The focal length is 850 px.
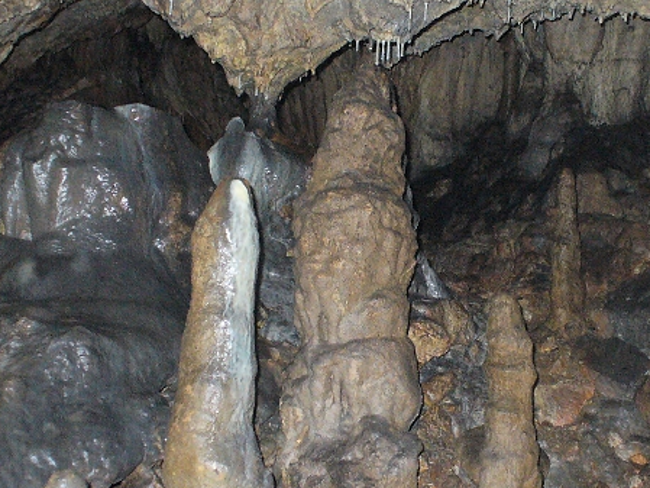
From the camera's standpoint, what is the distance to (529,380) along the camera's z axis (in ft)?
23.0

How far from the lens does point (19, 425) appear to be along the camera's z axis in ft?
20.8

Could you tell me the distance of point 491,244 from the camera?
39.9ft

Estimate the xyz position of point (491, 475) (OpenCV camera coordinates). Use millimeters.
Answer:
(1357, 1890, 6843)

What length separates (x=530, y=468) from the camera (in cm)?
690

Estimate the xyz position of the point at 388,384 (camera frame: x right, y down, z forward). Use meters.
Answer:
(0.58, 1.26, 7.65)

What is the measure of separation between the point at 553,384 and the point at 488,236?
364 cm

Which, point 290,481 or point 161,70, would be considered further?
point 161,70

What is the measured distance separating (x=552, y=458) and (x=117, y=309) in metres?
4.43

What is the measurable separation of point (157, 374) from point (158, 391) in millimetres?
162

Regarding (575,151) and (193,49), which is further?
(193,49)

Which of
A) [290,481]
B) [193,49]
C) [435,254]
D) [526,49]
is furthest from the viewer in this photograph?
[193,49]

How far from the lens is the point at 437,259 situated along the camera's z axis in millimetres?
12386

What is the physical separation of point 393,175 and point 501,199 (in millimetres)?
5068

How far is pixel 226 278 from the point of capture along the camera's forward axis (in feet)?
19.7

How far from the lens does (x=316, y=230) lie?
806 centimetres

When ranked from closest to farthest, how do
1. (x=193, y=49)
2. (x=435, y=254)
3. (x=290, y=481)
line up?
1. (x=290, y=481)
2. (x=435, y=254)
3. (x=193, y=49)

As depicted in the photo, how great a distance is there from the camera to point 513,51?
15.5m

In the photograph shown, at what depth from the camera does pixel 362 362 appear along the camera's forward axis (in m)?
7.65

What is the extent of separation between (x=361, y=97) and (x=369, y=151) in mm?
600

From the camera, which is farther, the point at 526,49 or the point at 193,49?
the point at 193,49

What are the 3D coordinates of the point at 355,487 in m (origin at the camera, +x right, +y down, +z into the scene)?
(0.26, 2.00, 7.03)

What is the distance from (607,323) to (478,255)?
8.47 feet
